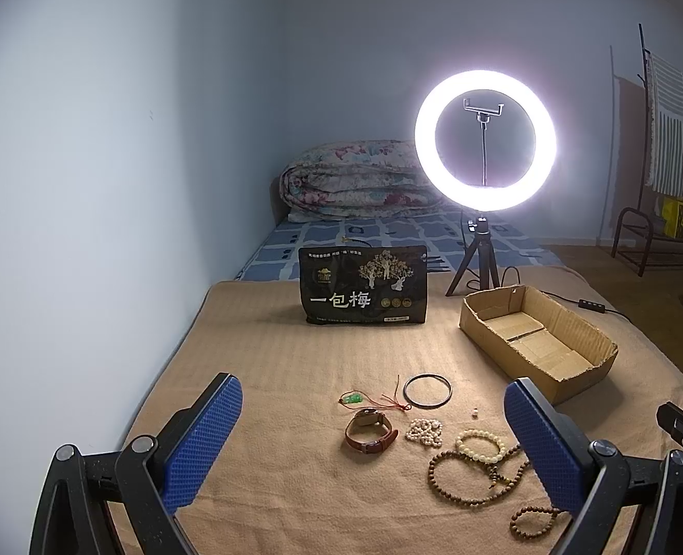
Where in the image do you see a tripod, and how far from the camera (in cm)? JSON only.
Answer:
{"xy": [483, 244], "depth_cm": 55.7}

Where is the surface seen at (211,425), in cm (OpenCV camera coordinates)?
(-4.2, 4.6, 8.8)

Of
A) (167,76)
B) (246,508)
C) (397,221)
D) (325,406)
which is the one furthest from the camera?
(397,221)

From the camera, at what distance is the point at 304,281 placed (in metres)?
0.583

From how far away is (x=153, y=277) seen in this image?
0.505 meters

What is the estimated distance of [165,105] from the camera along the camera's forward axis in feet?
1.632

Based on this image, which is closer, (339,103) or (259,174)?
(259,174)

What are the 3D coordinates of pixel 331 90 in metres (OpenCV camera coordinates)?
(-0.070, -0.999, 1.489)

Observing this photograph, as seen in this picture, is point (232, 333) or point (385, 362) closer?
point (385, 362)

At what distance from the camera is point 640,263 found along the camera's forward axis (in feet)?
4.529

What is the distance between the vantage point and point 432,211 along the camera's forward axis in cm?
132.6

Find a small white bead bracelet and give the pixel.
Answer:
(424, 432)

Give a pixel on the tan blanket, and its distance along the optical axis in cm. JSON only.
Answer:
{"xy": [287, 355], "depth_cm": 52.0}

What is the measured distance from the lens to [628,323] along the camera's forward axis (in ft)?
1.561

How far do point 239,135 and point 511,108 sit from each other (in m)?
0.790

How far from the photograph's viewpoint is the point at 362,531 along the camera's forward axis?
24.3 cm

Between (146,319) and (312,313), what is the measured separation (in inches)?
12.23

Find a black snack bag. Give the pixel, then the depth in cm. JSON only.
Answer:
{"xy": [364, 285], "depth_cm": 57.5}

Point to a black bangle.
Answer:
[427,389]

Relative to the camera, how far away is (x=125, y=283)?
0.424 m

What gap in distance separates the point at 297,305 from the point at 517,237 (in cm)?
85.0

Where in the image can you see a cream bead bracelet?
[480, 445]

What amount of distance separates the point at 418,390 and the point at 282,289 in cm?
42.6
